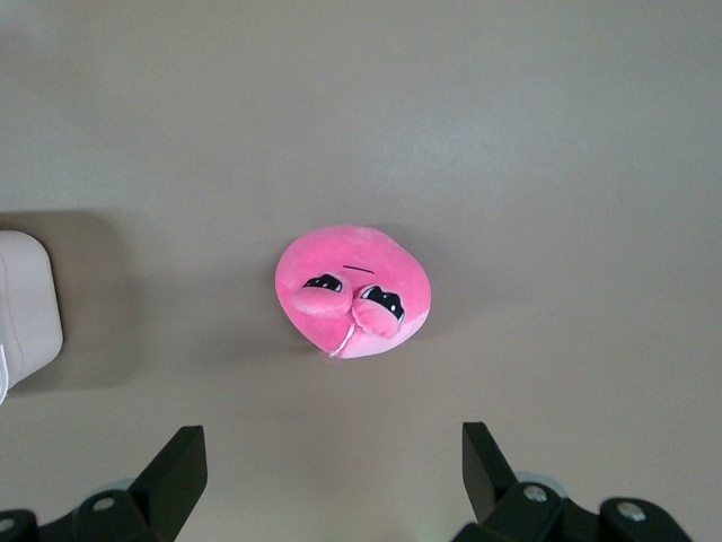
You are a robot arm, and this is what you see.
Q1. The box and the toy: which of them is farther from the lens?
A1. the box

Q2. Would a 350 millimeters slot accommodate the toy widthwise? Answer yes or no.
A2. yes

